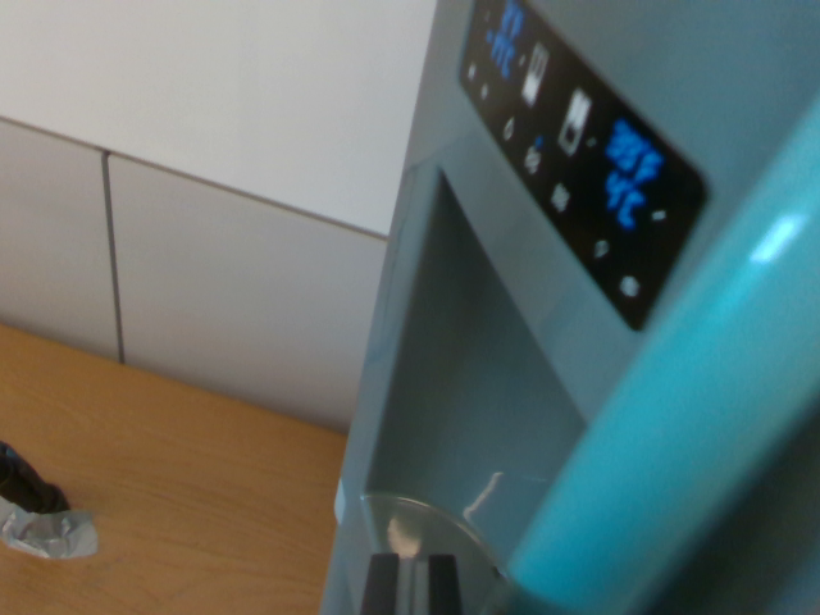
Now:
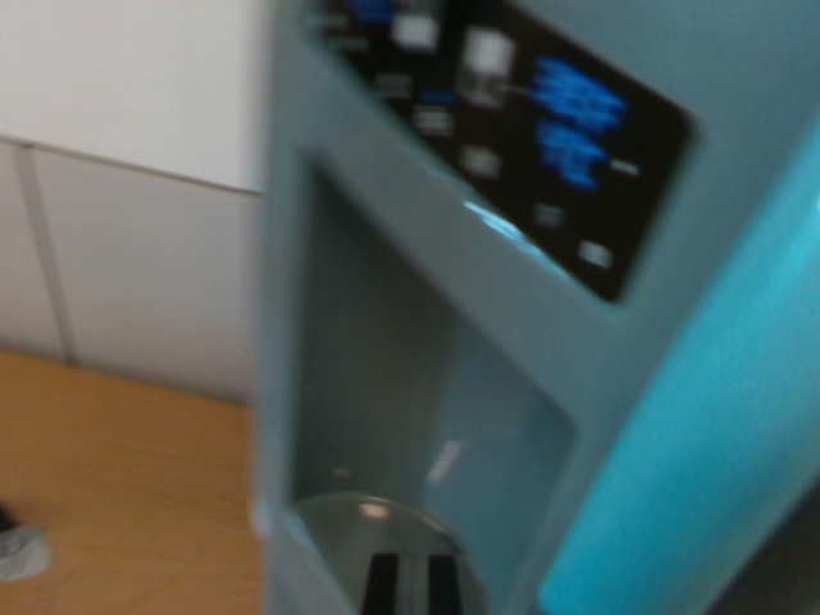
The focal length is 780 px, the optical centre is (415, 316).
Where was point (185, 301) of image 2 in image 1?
[237, 308]
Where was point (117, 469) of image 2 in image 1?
[162, 462]
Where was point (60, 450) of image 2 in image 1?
[110, 441]
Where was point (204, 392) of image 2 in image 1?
[243, 396]
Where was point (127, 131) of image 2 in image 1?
[206, 146]
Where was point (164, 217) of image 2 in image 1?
[229, 227]
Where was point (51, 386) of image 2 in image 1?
[102, 381]
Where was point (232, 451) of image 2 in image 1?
[269, 452]
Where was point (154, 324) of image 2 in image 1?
[204, 328]
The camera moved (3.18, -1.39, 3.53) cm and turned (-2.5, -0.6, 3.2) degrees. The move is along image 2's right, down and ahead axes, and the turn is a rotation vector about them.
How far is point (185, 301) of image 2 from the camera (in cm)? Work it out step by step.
Same point in image 1: (237, 308)
Lens distortion: small
With the camera's turn undone = (237, 308) rotated by (2.5, 0.6, -3.2) degrees = (244, 284)
Parallax in x = 244 − 185 = 59 px
Pixels from centre = 244 − 415 = -171 px
Depth = (focal length × move right − pixels from centre × move ahead) / parallax = (780 × 3.18 − (-171) × 3.53) / 59 = (2480.4 − (-603.63)) / 59 = 3084.03 / 59 = 52.3 cm
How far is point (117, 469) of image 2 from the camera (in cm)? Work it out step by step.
Same point in image 1: (162, 462)
Lens distortion: small
With the camera's turn undone = (162, 462) rotated by (2.5, 0.6, -3.2) degrees = (180, 440)
Parallax in x = 180 − 117 = 63 px
Pixels from centre = 180 − 415 = -235 px
Depth = (focal length × move right − pixels from centre × move ahead) / parallax = (780 × 3.18 − (-235) × 3.53) / 63 = (2480.4 − (-829.55)) / 63 = 3309.95 / 63 = 52.5 cm
